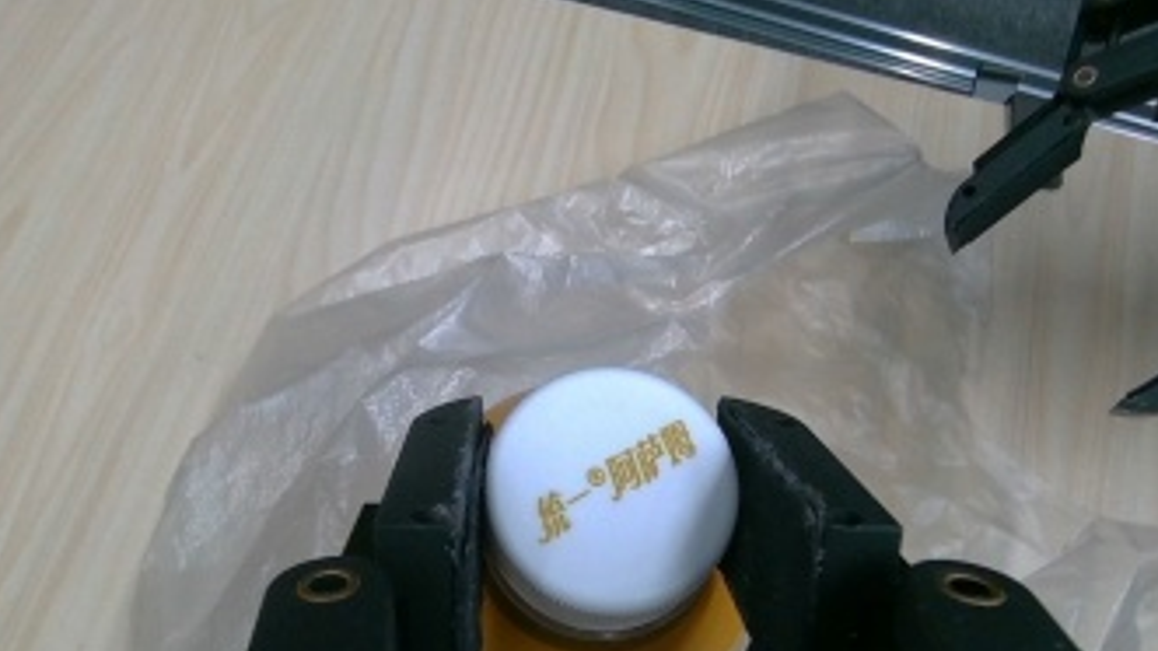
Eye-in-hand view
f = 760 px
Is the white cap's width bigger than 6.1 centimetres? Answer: No
